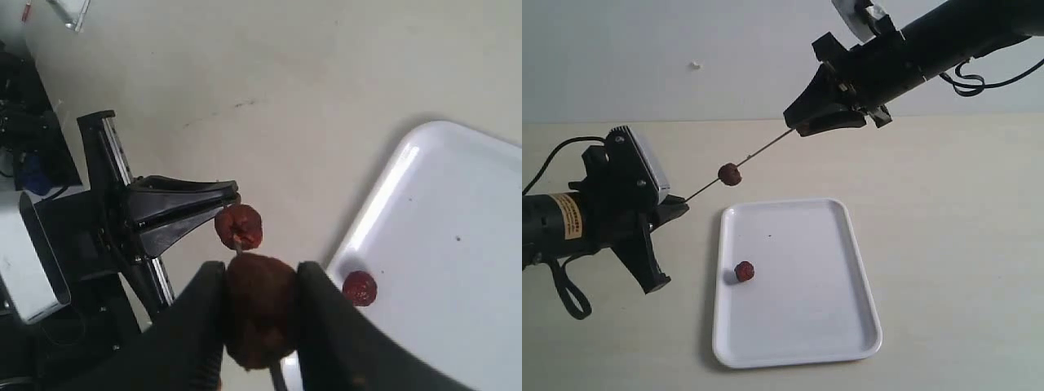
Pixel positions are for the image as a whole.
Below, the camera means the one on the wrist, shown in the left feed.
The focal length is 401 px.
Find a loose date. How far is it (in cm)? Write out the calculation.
Position in the image: (359, 289)
Edges: (347, 275), (373, 300)
Span in pixels = √((373 − 347)² + (300 − 275)²) = 36 px
Real span ≈ 2.6 cm
Depth = focal length × real span / span in pixels = 401 × 2.6 / 36 = 29.0 cm
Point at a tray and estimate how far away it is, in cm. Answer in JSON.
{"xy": [457, 244], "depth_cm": 27.5}
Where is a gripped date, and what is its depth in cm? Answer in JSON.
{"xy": [259, 313], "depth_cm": 10.2}
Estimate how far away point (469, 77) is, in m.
0.29
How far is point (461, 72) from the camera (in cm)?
29.8
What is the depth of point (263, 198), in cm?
42.7
